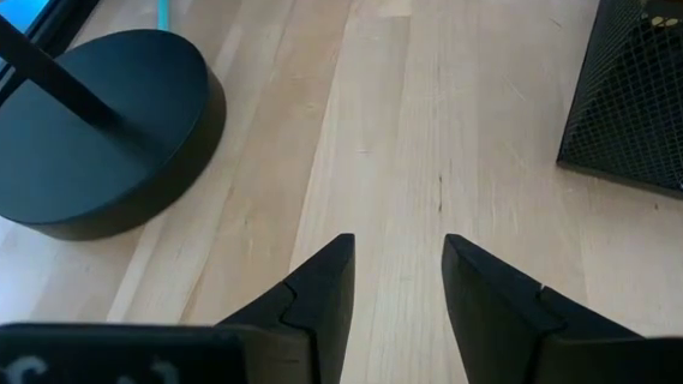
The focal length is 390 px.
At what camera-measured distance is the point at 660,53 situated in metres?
0.126

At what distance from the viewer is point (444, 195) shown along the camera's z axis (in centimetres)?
20.9

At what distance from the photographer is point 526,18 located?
257mm

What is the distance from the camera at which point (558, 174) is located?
20.1cm

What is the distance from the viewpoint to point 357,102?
250 mm

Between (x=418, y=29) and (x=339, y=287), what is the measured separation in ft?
0.795

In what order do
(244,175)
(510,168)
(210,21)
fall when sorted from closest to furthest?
(510,168)
(244,175)
(210,21)

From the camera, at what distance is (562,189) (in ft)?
0.648

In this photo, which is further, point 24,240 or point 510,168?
point 24,240

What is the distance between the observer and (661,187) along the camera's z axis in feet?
0.587

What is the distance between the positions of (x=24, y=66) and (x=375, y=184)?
19.7cm

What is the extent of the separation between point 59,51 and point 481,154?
348 millimetres

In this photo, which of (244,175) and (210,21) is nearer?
(244,175)

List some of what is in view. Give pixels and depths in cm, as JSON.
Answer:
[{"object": "organizer", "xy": [657, 99], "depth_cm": 14.0}]

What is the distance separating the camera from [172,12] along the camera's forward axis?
1.096ft

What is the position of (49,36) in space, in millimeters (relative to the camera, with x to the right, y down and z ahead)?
(-237, -126, 323)

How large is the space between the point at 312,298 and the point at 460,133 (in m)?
0.182

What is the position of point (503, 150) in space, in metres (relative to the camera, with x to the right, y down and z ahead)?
(0.091, -0.023, 0.214)
